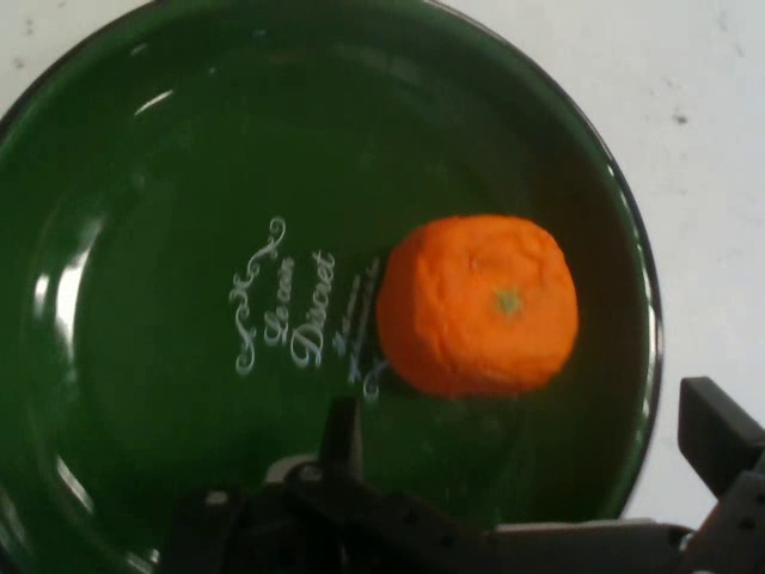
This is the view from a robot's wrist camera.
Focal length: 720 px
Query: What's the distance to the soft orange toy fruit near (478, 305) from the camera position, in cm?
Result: The camera is 21.2 cm from the soft orange toy fruit near (478, 305).
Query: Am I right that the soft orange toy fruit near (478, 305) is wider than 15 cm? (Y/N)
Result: N
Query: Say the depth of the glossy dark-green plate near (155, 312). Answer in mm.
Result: Looks like 242 mm.
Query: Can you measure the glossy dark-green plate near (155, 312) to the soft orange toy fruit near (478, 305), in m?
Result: About 0.108 m apart.
